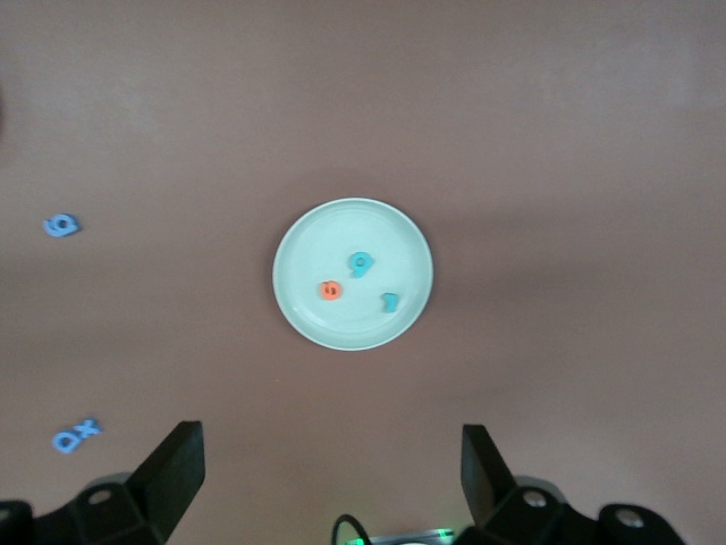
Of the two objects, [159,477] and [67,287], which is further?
[67,287]

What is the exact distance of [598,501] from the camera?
2.363 feet

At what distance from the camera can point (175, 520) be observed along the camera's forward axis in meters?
0.128

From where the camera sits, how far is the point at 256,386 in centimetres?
60.7

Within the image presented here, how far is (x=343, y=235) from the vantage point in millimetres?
553

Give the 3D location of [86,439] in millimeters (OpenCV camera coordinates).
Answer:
(-388, 230, 604)

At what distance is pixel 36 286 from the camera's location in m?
0.541

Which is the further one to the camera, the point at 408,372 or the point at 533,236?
the point at 408,372

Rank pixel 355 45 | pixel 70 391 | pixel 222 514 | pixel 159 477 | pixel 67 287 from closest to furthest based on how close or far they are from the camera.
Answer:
pixel 159 477, pixel 355 45, pixel 67 287, pixel 70 391, pixel 222 514

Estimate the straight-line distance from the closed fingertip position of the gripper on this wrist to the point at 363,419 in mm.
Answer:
496

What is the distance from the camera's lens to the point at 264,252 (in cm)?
55.6

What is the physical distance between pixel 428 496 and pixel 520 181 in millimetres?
494

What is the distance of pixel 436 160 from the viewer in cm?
54.5

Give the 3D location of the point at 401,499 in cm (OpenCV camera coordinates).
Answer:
(5.5, 35.0, 68.1)

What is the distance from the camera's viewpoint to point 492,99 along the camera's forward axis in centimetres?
53.2

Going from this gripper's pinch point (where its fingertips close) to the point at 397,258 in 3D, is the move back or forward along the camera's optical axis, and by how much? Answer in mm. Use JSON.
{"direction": "forward", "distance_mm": 404}

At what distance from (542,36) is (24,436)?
0.848 metres

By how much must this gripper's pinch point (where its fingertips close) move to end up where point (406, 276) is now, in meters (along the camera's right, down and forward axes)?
(0.064, -0.057, 0.410)

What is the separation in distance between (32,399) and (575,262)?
756 millimetres

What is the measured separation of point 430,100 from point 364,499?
1.905ft

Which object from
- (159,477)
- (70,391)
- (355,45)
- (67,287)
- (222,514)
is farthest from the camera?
(222,514)

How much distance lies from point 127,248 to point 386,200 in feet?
1.069

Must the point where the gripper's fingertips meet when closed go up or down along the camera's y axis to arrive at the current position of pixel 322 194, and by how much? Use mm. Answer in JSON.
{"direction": "up", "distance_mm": 158}

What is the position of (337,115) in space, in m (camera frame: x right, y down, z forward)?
(-0.034, -0.189, 0.520)

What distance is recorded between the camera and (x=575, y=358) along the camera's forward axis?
64.1 cm

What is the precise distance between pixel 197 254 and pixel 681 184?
642 mm
